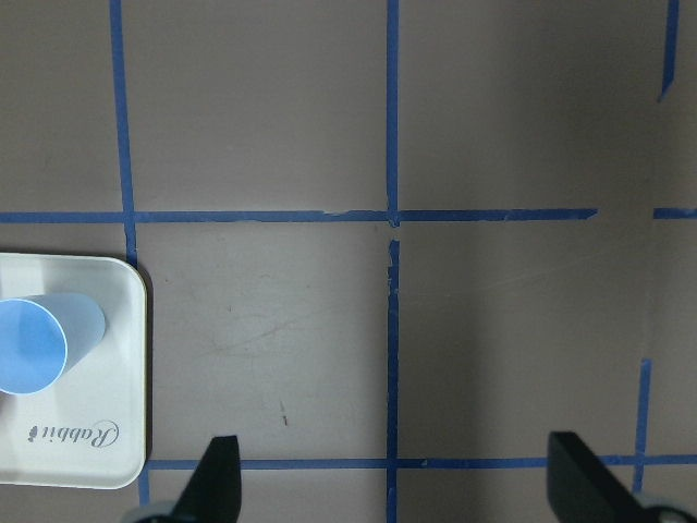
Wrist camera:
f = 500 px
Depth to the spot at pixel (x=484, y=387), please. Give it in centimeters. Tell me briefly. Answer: The camera sees the spot at pixel (x=484, y=387) at a depth of 48 cm.
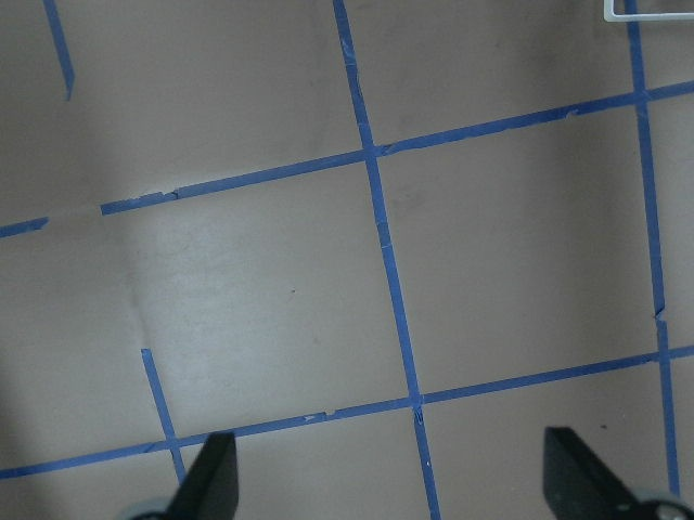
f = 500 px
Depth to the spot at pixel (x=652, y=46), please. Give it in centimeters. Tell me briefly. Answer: The camera sees the spot at pixel (x=652, y=46) at a depth of 42 cm.
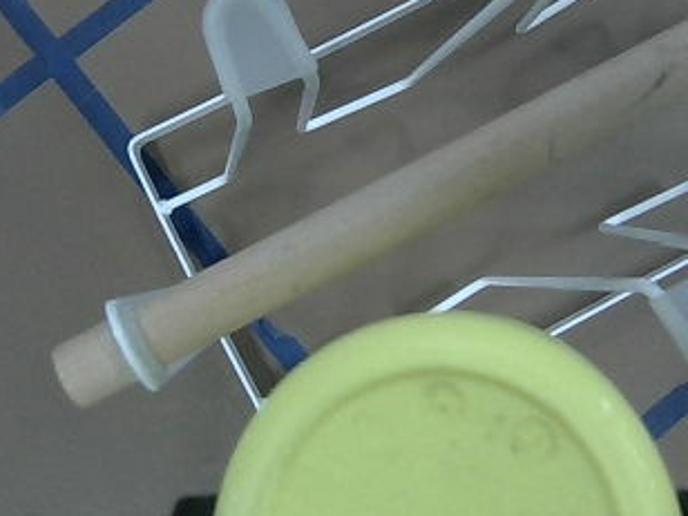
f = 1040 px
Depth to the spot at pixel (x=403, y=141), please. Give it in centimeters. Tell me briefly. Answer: The camera sees the spot at pixel (x=403, y=141) at a depth of 37 cm.
